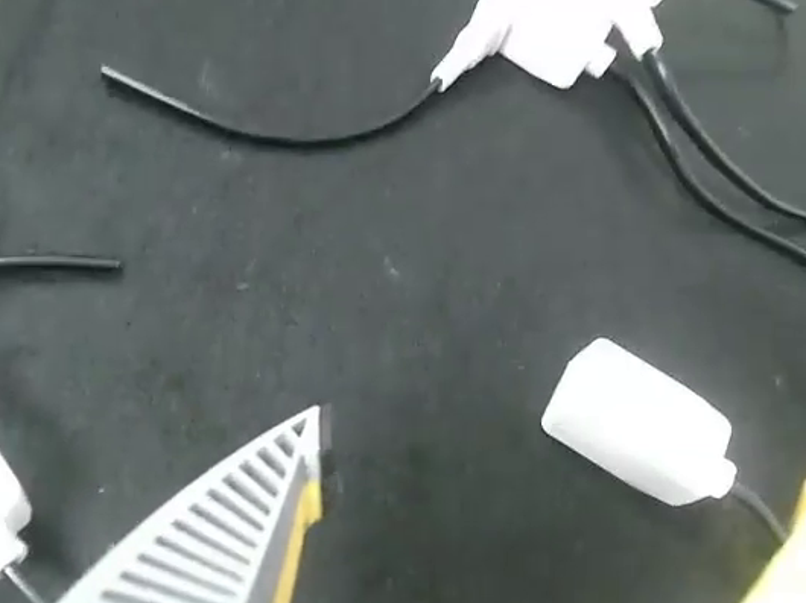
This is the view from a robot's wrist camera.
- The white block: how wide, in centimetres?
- Approx. 3.4 centimeters
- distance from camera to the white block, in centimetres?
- Approx. 19.9 centimeters
